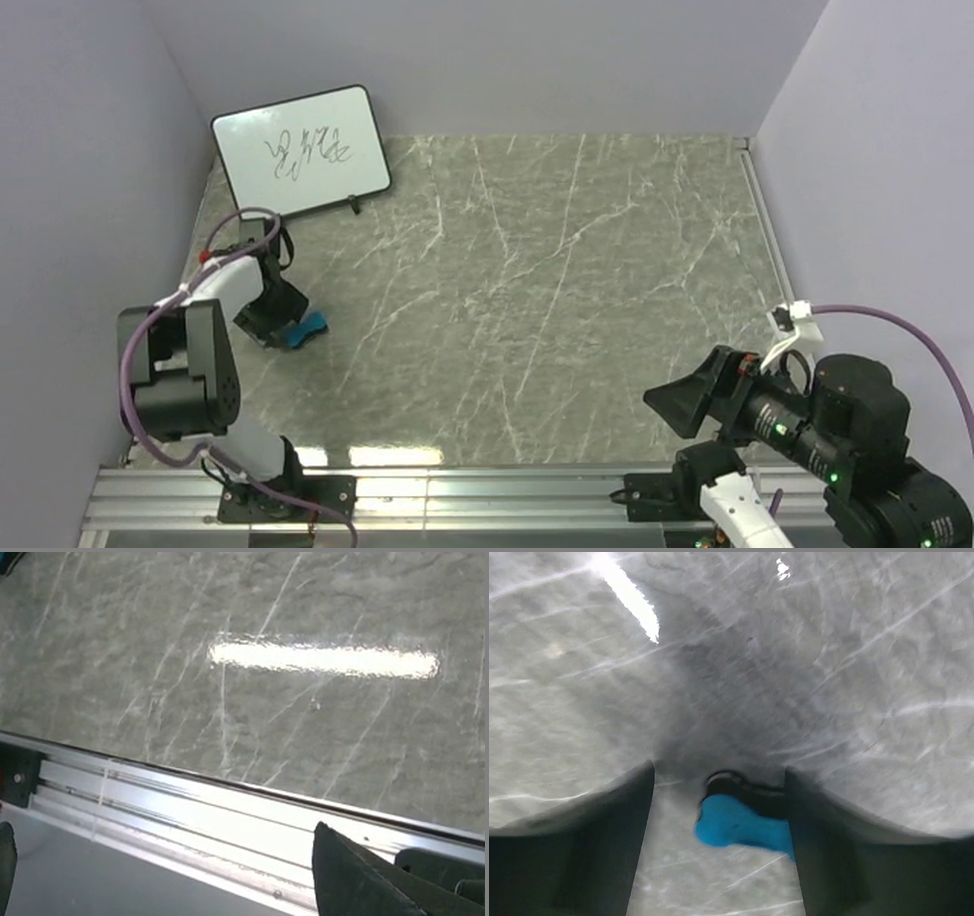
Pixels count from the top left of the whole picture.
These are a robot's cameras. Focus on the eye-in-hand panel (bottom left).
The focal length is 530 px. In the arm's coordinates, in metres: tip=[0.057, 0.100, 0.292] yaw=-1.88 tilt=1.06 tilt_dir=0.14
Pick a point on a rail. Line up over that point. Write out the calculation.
Rail: at (183, 808)
Going straight down, the gripper lands at: (421, 806)
Gap right in the picture ≈ -0.209 m
Gap up in the picture ≈ -0.006 m
Picture right, in the arm's axes = (cos(yaw), sin(yaw)) = (cos(-1.88), sin(-1.88)) = (-0.304, -0.953)
Picture up, in the arm's axes = (-sin(yaw), cos(yaw)) = (0.953, -0.304)
Move = gap right × picture right + gap up × picture up = -0.209 × (-0.304, -0.953) + (-0.006) × (0.953, -0.304) = (0.058, 0.201) m
Target = tip + move = (0.057, 0.100) + (0.058, 0.201) = (0.115, 0.301) m
Distance to move = √(0.058² + 0.201²) = 0.209 m
Lined up to begin with (within 0.02 m)? 0.209 ≥ 0.02, so no
